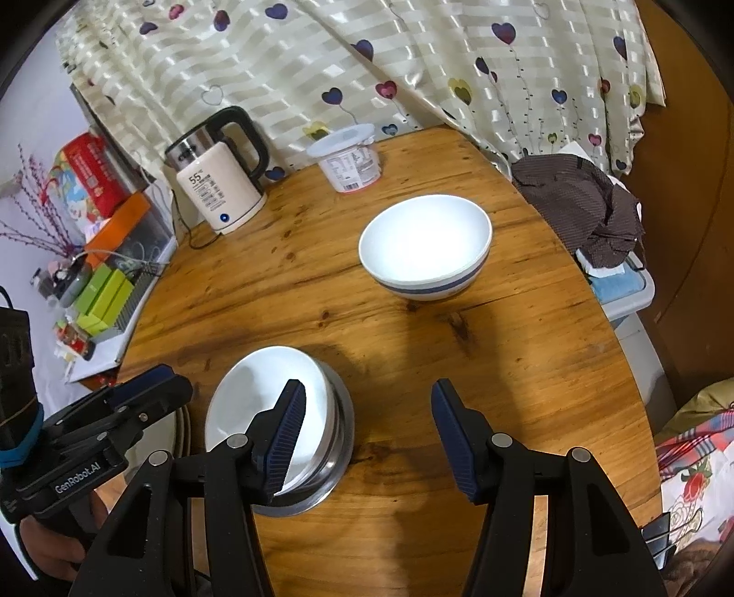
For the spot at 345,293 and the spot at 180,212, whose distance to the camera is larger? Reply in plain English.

My answer is the spot at 180,212.

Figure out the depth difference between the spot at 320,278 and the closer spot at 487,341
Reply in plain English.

By about 4.6 in.

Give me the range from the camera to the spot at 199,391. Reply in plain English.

Looks like 11.5 in.

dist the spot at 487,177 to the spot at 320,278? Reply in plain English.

~10.8 in

